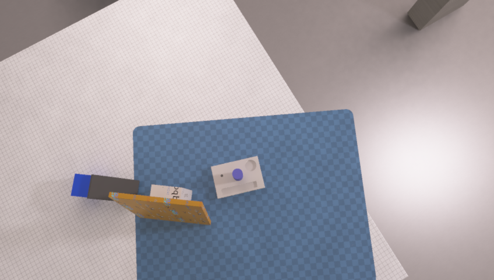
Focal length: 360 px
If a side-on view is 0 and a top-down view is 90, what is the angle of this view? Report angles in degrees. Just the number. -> 80
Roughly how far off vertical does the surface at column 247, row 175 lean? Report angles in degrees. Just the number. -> 90
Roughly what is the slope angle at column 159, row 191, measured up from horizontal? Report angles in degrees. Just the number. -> 0
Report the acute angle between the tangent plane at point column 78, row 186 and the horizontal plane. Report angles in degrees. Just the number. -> 0
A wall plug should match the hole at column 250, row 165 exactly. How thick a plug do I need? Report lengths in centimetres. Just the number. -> 2.7
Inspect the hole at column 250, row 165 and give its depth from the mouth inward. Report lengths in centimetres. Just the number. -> 0.5
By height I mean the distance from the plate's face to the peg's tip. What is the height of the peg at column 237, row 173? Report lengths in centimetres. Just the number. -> 6.2
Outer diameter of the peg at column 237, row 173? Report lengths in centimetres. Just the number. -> 2.3
